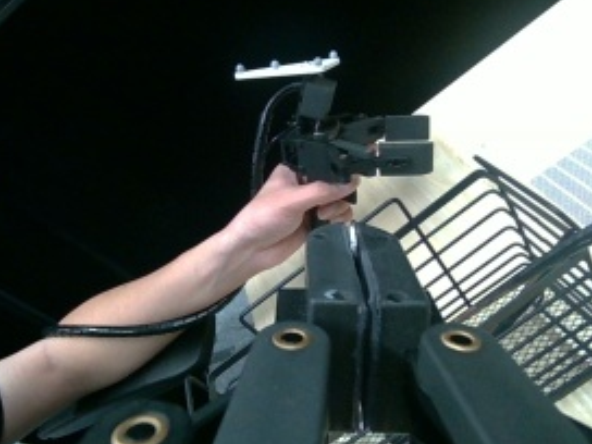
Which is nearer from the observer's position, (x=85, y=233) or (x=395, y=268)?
(x=395, y=268)

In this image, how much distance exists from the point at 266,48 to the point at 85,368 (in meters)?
0.802

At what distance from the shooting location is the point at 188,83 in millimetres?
1048

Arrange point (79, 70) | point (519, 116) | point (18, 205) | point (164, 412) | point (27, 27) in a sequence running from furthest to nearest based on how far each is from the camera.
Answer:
point (18, 205) → point (79, 70) → point (27, 27) → point (519, 116) → point (164, 412)

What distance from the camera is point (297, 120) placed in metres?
0.389

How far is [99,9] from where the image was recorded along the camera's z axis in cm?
91.5

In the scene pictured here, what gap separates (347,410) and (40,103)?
1112 millimetres

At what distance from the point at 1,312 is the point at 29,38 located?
0.630 m

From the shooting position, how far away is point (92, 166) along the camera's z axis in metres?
1.125

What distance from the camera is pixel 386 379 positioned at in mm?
79

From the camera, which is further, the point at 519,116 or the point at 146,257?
the point at 146,257

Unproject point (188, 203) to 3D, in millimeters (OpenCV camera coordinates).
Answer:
(-283, -48, 1250)

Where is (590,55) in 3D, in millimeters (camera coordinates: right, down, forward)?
(274, -155, 435)

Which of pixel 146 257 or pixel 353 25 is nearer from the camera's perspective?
pixel 353 25

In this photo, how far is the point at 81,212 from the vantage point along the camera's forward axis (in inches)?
47.27

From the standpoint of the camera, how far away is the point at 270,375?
0.063 metres

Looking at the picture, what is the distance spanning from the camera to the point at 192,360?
454mm

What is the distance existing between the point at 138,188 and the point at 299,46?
52.4 cm

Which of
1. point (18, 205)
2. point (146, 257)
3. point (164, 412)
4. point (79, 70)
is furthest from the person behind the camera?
point (146, 257)

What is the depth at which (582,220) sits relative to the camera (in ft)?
1.127

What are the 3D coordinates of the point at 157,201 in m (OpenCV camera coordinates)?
(-0.357, -0.053, 1.228)

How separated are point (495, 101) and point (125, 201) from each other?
0.973 m

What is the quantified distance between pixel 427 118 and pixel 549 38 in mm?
183
